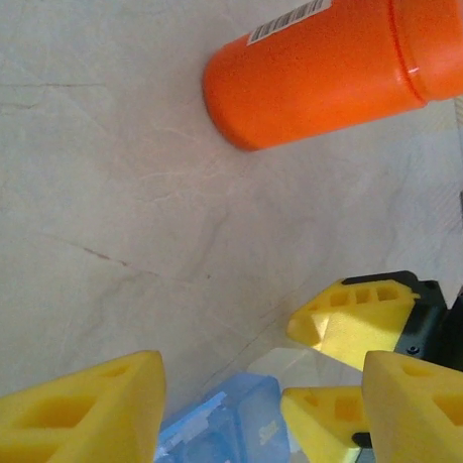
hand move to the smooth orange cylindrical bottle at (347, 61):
right by 3.0cm; up by 6.2cm; forward by 8.2cm
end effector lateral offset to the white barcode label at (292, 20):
right by 1.2cm
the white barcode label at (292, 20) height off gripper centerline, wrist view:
up by 7.6cm
